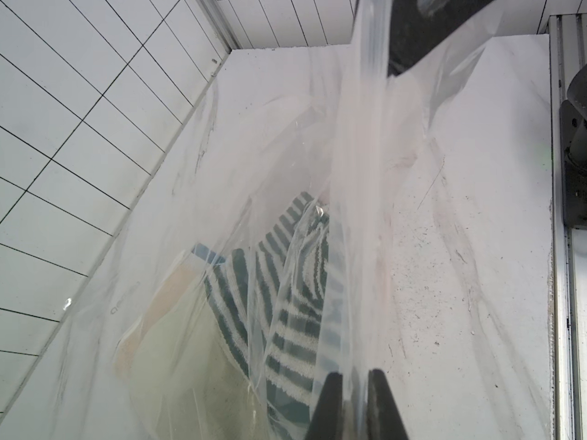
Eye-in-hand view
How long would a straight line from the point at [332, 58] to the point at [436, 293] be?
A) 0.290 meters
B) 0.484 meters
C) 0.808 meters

B

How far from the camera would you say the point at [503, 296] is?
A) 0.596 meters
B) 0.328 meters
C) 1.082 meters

B

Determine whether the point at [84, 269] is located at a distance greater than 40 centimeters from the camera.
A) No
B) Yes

B

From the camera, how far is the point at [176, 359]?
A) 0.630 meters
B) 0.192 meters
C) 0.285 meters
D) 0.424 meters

D

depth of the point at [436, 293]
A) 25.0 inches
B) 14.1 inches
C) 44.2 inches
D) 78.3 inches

B

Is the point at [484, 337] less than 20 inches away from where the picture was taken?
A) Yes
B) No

A

